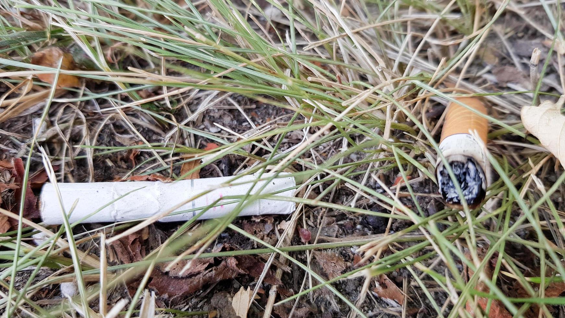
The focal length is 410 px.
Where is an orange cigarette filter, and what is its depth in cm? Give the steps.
Position in the image: (464, 153)
Endpoints: (460, 209), (466, 97)
Apparent span = sqrt((466 - 460)^2 + (209 - 97)^2) = 112 px
Actual span ≈ 1.9 cm
Depth = focal length * actual span / apparent span = 410 * 1.9 / 112 = 7.0 cm
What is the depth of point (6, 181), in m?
0.08
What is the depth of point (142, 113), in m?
0.10
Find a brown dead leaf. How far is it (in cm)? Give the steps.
Position in the image: (193, 282)
Endpoints: (149, 286), (239, 269)
Apparent span = sqrt((239 - 149)^2 + (286 - 269)^2) = 92 px
Actual span ≈ 1.7 cm
Depth = focal length * actual span / apparent span = 410 * 1.7 / 92 = 7.6 cm
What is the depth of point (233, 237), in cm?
8.0
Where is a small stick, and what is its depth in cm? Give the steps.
Position in the image: (534, 69)
Endpoints: (534, 104), (535, 47)
Apparent span = sqrt((535 - 534)^2 + (104 - 47)^2) = 57 px
Actual span ≈ 1.1 cm
Depth = focal length * actual span / apparent span = 410 * 1.1 / 57 = 7.9 cm
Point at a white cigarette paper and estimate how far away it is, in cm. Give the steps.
Position in the image: (162, 200)
Endpoints: (40, 204), (293, 193)
Apparent span = sqrt((293 - 40)^2 + (204 - 193)^2) = 253 px
Actual span ≈ 5.0 cm
Depth = focal length * actual span / apparent span = 410 * 5.0 / 253 = 8.1 cm
